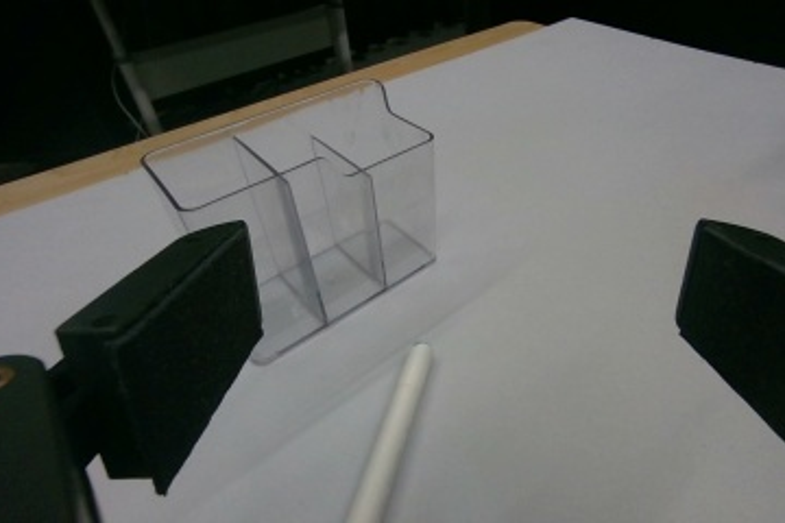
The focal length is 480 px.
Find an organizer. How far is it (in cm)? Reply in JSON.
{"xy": [315, 171], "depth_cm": 20.7}
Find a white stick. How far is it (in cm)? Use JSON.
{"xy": [369, 502], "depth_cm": 19.2}
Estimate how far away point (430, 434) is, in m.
0.219
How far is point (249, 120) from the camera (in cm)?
23.8
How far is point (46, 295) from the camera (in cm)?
29.9
